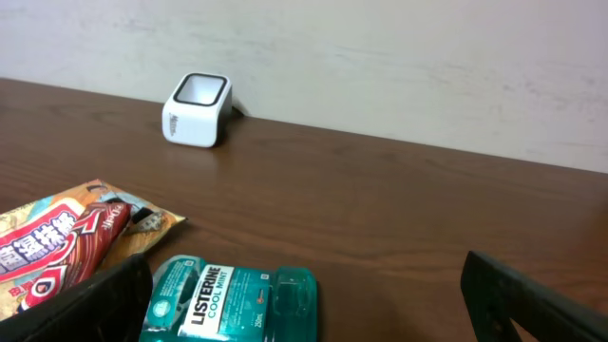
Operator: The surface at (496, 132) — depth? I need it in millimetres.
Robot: 554
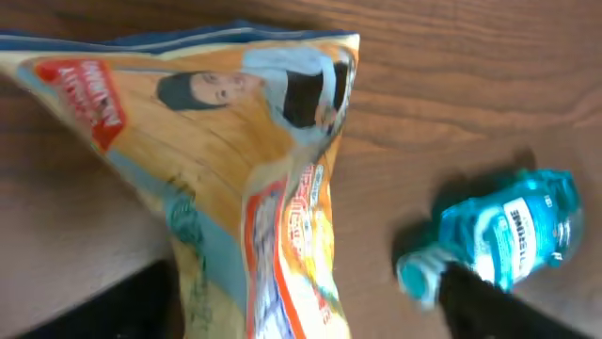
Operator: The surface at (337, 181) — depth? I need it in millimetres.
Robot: 182
